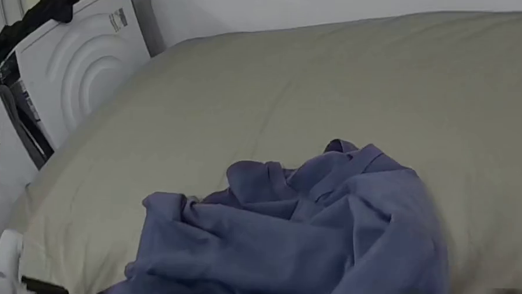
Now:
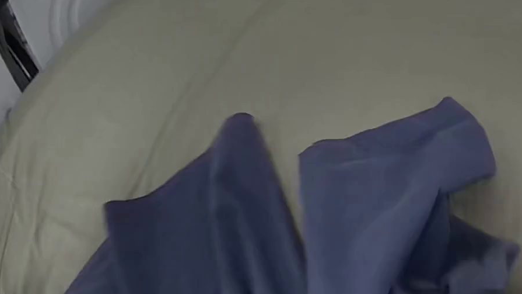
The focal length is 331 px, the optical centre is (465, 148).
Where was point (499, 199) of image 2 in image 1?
[503, 229]
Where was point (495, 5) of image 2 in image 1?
[479, 75]
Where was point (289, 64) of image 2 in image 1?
[315, 143]
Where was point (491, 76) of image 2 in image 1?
[484, 136]
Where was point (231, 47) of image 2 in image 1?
[257, 130]
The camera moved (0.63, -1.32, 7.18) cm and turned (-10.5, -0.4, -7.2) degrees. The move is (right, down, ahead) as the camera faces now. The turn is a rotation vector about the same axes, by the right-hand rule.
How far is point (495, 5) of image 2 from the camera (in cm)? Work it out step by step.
In image 1: (479, 75)
Lens distortion: too large to triangulate
Depth by eye ≈ 43.2 cm
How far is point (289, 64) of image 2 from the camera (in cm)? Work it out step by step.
In image 1: (315, 143)
Lens distortion: too large to triangulate
Depth by eye ≈ 31.9 cm
